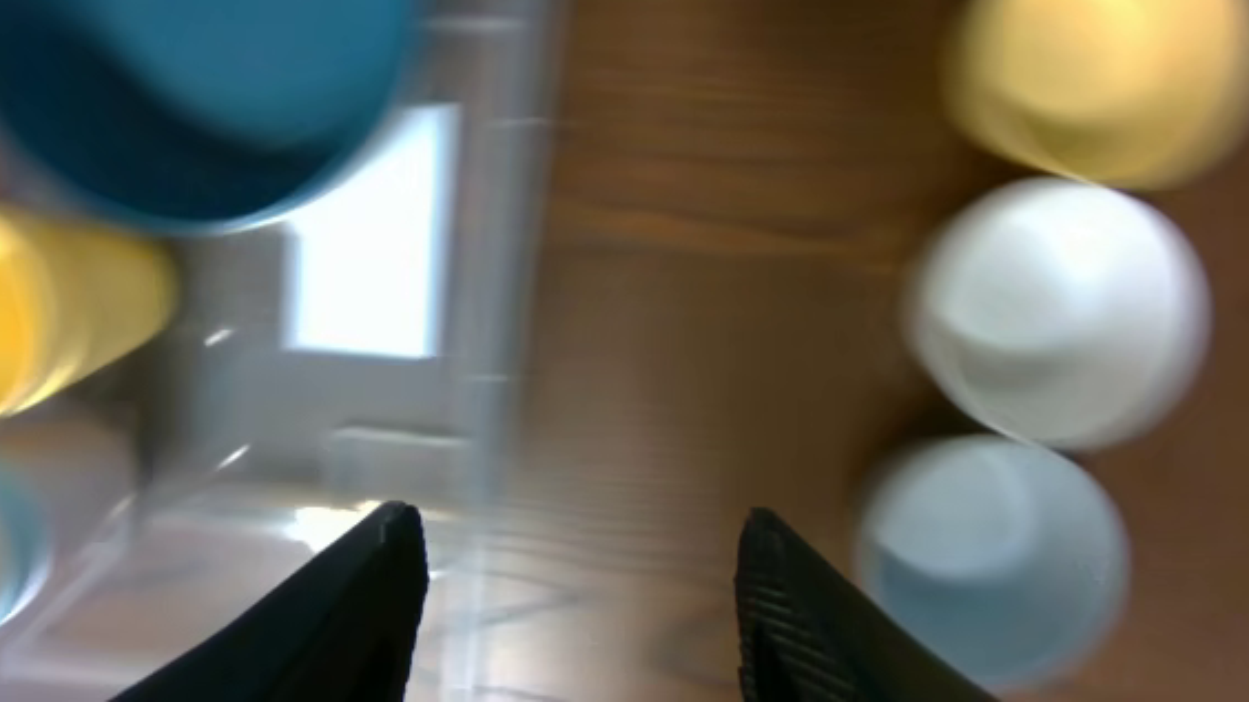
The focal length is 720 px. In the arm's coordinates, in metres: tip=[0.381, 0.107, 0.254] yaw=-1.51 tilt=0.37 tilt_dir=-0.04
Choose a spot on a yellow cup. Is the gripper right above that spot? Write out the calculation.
Yellow cup: pixel (49, 317)
Going straight down, the gripper lands at: (553, 339)
Offset right in the image ≈ -0.176 m
Offset up in the image ≈ 0.019 m
Image right, in the arm's axes = (cos(yaw), sin(yaw)) = (cos(-1.51), sin(-1.51)) = (0.061, -0.998)
Image up, in the arm's axes = (-sin(yaw), cos(yaw)) = (0.998, 0.061)
Move = offset right × image right + offset up × image up = -0.176 × (0.061, -0.998) + 0.019 × (0.998, 0.061) = (0.008, 0.177) m
New position = tip + move = (0.381, 0.107) + (0.008, 0.177) = (0.389, 0.284) m
Distance to move = √(0.008² + 0.177²) = 0.177 m
Lined up (within 0.02 m)? 0.177 ≥ 0.02, so no
